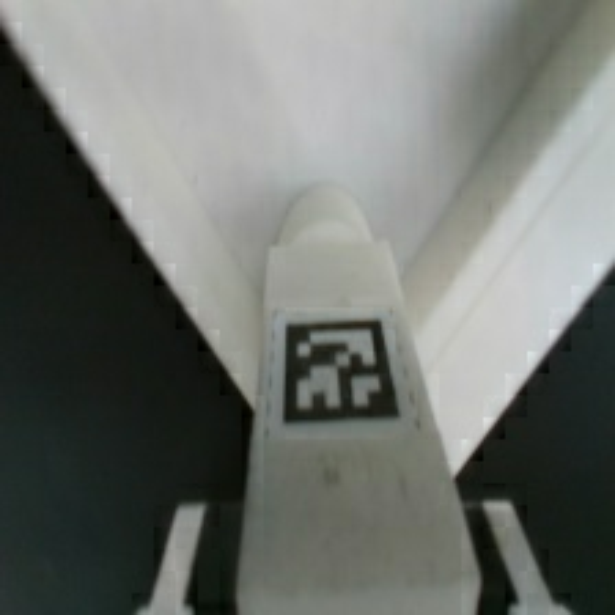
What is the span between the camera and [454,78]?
131 mm

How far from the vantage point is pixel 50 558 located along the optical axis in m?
0.17

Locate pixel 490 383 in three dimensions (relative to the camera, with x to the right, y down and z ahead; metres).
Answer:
(0.050, 0.013, 0.122)

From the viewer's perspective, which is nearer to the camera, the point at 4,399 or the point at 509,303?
the point at 509,303

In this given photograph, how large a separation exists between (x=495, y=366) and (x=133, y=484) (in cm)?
12.6

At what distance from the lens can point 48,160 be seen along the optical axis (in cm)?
13.6

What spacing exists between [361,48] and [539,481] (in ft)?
0.36

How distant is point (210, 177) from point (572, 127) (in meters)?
0.10

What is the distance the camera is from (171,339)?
0.15 meters

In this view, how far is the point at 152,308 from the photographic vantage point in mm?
146

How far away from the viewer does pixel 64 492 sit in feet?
0.53

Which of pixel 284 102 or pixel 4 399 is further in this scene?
pixel 4 399

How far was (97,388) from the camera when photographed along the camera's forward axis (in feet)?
0.50

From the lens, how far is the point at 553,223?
4.47 inches

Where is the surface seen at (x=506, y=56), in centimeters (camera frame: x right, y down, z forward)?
(5.8, -4.1, 13.0)

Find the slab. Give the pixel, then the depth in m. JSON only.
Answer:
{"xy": [152, 166], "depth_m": 0.125}

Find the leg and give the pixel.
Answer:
(341, 385)

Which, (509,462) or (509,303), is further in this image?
(509,462)

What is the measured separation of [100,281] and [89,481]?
0.04 metres
